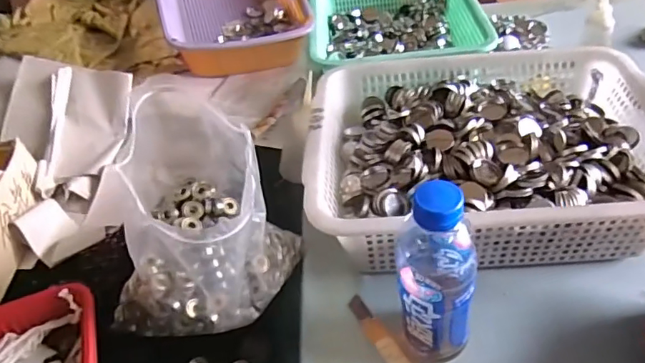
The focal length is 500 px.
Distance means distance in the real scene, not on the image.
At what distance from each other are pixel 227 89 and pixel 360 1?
1.303 feet

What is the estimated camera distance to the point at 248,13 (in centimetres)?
99.3

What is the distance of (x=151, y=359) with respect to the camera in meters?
0.54

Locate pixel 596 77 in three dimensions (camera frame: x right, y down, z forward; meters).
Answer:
(0.394, -0.150, 0.704)

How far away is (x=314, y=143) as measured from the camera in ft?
1.97

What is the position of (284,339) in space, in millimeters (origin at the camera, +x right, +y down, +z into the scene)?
(-41, 173, 546)

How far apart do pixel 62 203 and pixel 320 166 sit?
0.41 m

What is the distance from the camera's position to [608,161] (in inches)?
22.14

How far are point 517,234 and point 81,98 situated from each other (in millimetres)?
697

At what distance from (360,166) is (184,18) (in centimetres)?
54.2

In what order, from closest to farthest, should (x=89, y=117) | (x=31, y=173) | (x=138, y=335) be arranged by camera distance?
(x=138, y=335) < (x=31, y=173) < (x=89, y=117)

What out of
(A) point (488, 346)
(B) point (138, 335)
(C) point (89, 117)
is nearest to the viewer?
(A) point (488, 346)

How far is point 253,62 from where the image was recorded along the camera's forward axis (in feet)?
3.00

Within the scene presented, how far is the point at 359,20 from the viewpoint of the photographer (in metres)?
1.04

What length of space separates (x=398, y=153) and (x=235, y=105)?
340mm

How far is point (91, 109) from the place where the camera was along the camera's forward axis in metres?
0.84

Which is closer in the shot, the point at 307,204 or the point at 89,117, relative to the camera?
the point at 307,204

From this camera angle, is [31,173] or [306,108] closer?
[306,108]

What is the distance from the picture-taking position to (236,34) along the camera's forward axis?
966 mm

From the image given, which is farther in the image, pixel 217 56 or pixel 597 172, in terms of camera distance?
pixel 217 56

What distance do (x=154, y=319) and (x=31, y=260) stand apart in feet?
0.87

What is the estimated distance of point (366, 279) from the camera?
59.2 cm

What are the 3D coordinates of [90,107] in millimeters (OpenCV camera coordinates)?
(-366, -116, 840)
